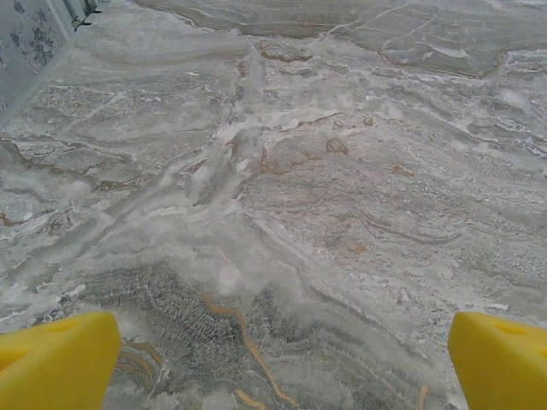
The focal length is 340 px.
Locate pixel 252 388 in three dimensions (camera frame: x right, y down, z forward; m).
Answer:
(-0.010, 0.074, 0.134)

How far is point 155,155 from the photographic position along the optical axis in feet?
0.708

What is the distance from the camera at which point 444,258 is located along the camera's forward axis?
6.53 inches

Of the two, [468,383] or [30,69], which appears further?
[30,69]

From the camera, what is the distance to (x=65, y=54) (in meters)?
0.298

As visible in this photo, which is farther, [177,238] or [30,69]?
[30,69]

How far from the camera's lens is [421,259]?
16.6cm

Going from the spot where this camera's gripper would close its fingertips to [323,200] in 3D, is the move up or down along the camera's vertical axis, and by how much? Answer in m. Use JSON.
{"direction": "up", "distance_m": 0.038}

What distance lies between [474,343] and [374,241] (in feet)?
0.304

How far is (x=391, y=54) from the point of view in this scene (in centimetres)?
28.2

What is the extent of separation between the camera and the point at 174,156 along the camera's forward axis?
0.705ft

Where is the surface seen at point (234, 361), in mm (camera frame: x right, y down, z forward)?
(-18, 66, 140)

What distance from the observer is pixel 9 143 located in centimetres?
22.8

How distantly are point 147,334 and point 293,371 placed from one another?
6.6cm

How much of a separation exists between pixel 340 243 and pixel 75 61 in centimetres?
28.1

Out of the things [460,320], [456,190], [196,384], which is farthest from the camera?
[456,190]

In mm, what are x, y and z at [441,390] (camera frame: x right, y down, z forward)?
(65, 73, 131)

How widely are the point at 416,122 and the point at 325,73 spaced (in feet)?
0.278

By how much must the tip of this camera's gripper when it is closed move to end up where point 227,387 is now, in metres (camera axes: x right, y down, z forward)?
(-0.021, 0.038, 0.042)

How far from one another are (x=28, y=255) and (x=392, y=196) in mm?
199

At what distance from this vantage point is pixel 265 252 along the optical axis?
0.562ft

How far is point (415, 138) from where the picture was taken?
0.715 feet

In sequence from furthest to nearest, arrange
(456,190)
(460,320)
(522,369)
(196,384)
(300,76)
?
(300,76)
(456,190)
(196,384)
(460,320)
(522,369)

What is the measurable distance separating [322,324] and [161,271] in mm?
82

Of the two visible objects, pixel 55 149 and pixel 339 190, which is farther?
pixel 55 149

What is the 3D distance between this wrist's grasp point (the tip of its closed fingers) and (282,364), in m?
0.056

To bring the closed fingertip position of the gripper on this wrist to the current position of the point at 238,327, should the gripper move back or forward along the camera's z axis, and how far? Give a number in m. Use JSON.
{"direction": "forward", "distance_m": 0.056}
